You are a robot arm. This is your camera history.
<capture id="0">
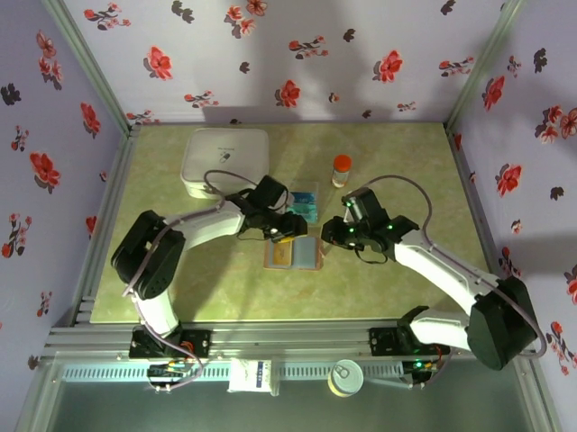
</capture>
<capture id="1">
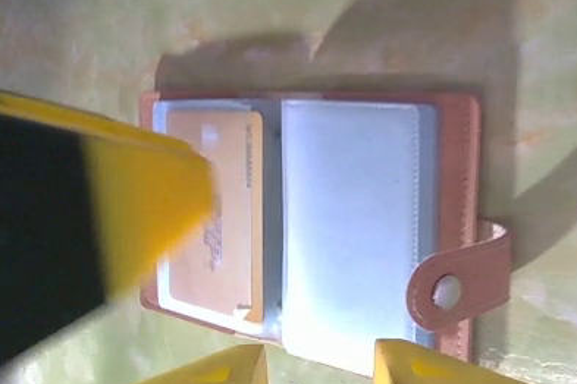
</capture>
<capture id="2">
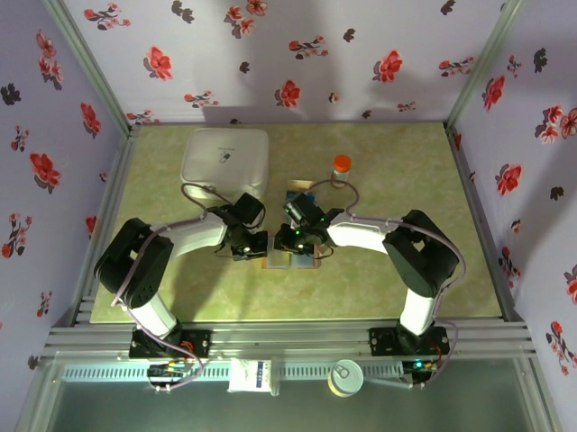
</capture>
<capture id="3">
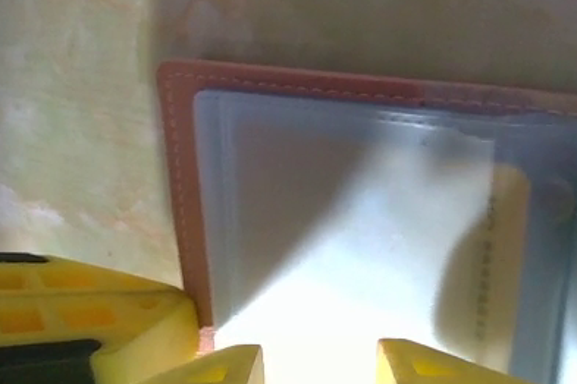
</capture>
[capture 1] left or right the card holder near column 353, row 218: Right
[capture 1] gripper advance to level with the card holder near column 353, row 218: 0.102 m
